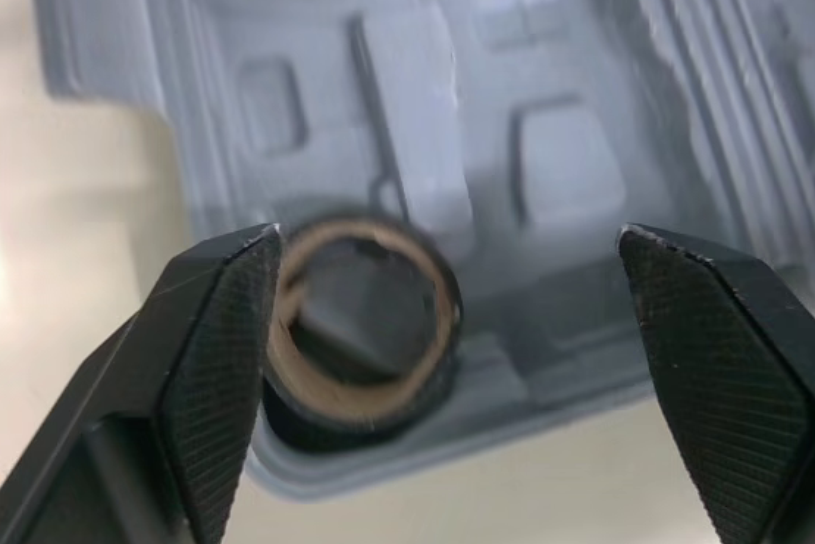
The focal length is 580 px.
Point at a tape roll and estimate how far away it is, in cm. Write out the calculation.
Location: (320, 412)
Edges: (350, 446), (379, 216)
Span in pixels = √((379 − 350)² + (446 − 216)²) = 232 px
True span ≈ 4.7 cm
Depth = focal length × true span ÷ span in pixels = 580 × 4.7 ÷ 232 = 11.8 cm
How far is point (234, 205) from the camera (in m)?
0.121
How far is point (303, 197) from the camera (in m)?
0.127
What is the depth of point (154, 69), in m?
0.117
